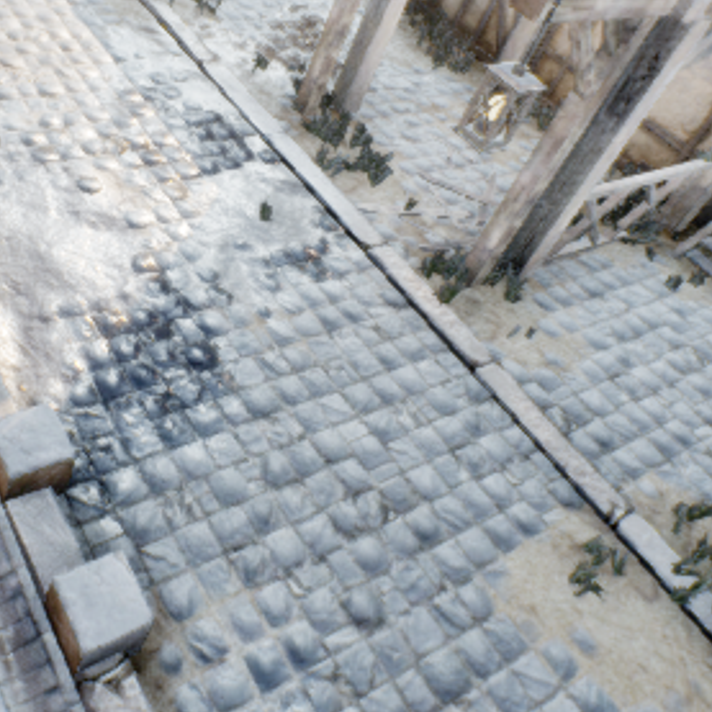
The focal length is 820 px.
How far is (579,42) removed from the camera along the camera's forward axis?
5.74 meters

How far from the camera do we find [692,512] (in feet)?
22.5

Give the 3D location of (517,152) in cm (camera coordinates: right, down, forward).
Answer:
(185, -245, 994)

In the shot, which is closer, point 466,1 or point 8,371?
point 8,371

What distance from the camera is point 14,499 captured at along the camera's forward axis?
4.64 metres

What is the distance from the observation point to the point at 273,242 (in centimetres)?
722

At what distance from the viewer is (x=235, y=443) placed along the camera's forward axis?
18.8ft

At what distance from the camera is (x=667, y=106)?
9884 mm

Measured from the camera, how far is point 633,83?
22.0 ft

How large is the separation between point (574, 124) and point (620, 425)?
2464 mm

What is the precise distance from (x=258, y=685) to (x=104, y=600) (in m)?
1.03

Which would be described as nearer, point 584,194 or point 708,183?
point 584,194

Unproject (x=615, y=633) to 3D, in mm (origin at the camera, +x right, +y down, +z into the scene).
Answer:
(1541, 1658, 6011)

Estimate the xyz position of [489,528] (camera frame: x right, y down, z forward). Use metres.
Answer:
(0.83, 1.09, 6.14)

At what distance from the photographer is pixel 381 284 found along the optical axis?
7412mm

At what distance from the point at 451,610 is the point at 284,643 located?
1.14m

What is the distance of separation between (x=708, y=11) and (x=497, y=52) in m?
5.28

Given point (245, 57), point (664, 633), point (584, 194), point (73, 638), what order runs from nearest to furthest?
point (73, 638), point (664, 633), point (584, 194), point (245, 57)

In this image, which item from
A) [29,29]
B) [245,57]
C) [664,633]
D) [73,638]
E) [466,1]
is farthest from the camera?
[466,1]

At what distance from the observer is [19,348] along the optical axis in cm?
547

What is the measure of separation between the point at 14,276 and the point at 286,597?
2956 mm

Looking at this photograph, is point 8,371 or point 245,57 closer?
point 8,371

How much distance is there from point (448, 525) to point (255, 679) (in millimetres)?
1774
